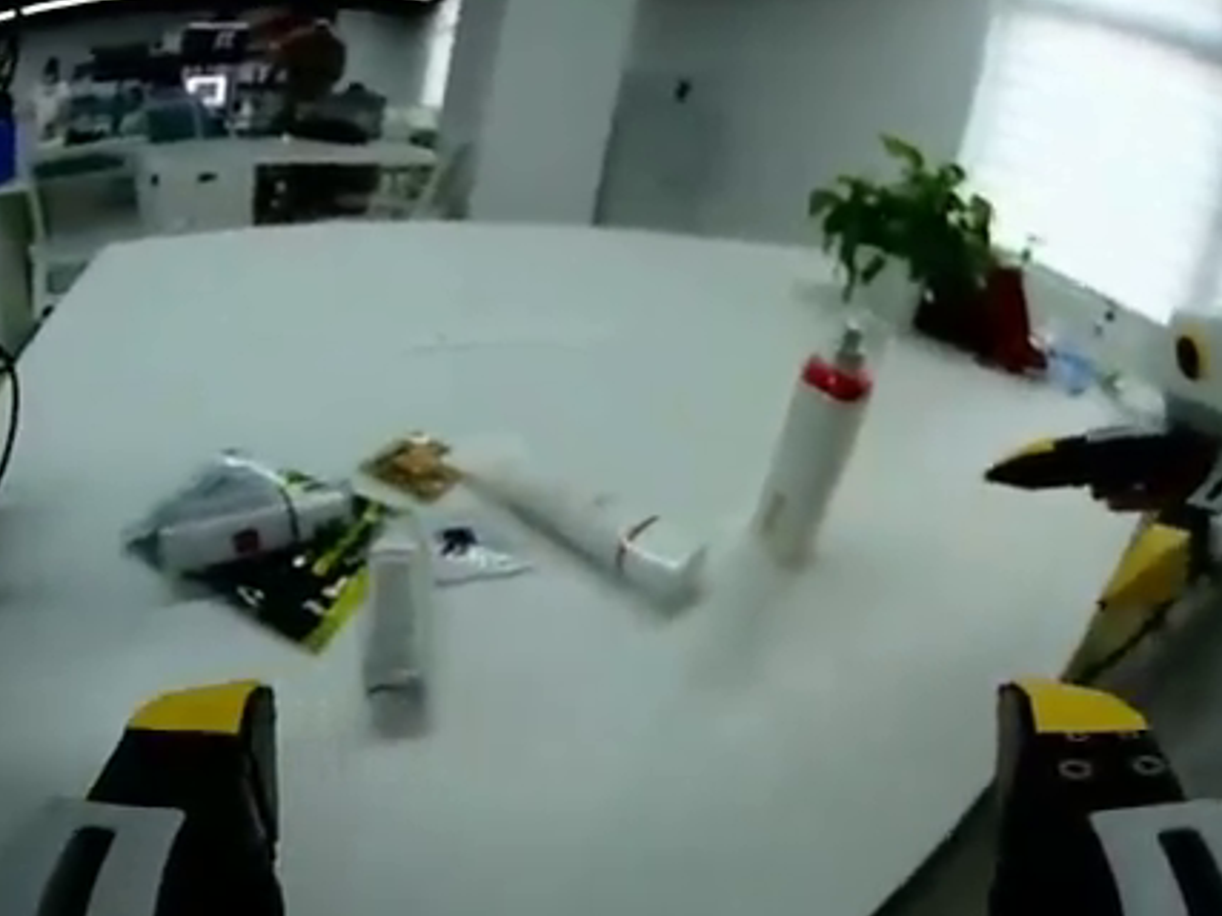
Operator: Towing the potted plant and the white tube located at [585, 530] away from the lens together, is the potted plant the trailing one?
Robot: no
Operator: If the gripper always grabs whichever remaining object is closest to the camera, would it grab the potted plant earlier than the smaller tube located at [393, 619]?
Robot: no
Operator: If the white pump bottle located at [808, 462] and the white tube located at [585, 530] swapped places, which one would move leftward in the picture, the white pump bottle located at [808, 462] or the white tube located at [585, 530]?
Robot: the white pump bottle
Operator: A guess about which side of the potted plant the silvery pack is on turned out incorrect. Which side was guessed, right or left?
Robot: right
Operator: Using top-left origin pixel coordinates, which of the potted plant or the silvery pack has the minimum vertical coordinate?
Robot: the potted plant
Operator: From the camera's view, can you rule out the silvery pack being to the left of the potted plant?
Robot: no
